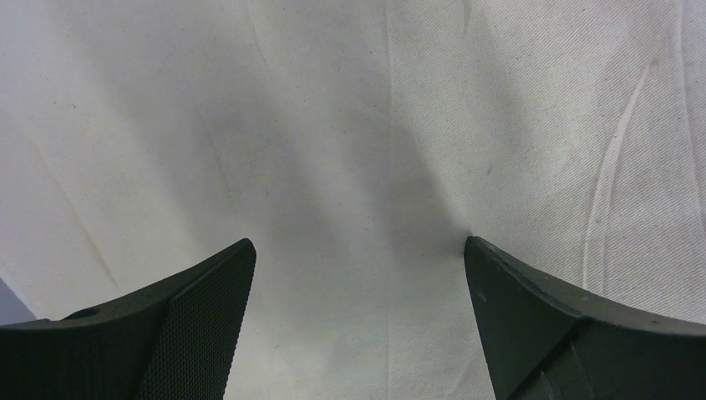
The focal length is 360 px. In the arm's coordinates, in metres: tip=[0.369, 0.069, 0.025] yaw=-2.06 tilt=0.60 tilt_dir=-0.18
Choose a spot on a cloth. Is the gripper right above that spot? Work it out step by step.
Cloth: at (346, 131)
Spot straight below the gripper: (362, 239)
Error right in the image ≈ -0.007 m
Error up in the image ≈ 0.046 m
Image right, in the arm's axes = (cos(yaw), sin(yaw)) = (cos(-2.06), sin(-2.06)) = (-0.470, -0.883)
Image up, in the arm's axes = (-sin(yaw), cos(yaw)) = (0.883, -0.470)
Move = error right · image right + error up · image up = -0.007 · (-0.470, -0.883) + 0.046 · (0.883, -0.470) = (0.044, -0.015) m
Goal = tip + move = (0.369, 0.069) + (0.044, -0.015) = (0.413, 0.054) m
Distance to move = √(0.044² + (-0.015)²) = 0.046 m
Lined up (within 0.02 m)? 0.046 ≥ 0.02, so no
